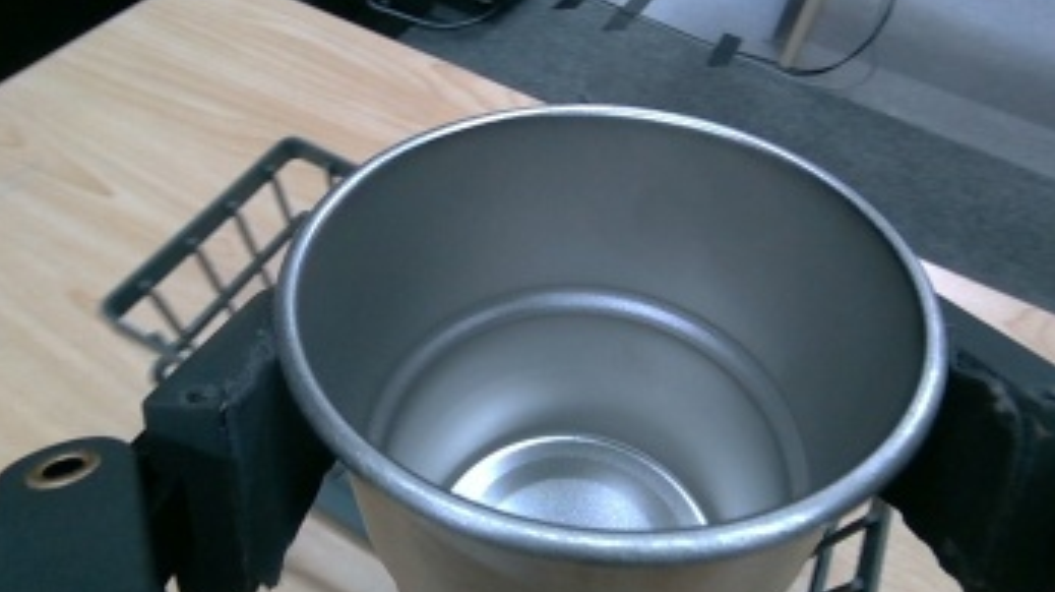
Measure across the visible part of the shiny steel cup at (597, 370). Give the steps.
Real size ≈ 6.4 cm
Edge pixels: (288, 370), (943, 370)
Size in the image = 943 − 288 = 655 px
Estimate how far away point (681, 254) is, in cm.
10.6
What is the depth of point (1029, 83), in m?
1.558
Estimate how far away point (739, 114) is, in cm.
144.8
